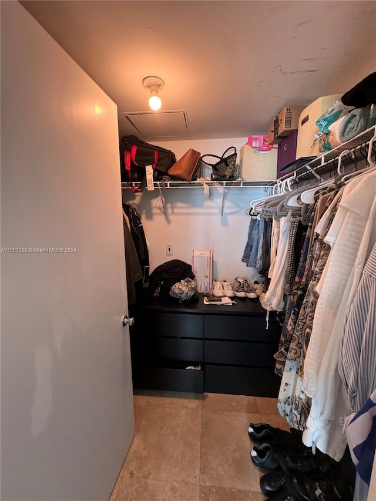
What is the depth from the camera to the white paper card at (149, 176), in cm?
185.7
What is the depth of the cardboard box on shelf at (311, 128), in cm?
125.4
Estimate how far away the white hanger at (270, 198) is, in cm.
168.7
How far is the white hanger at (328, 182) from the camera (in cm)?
96.4
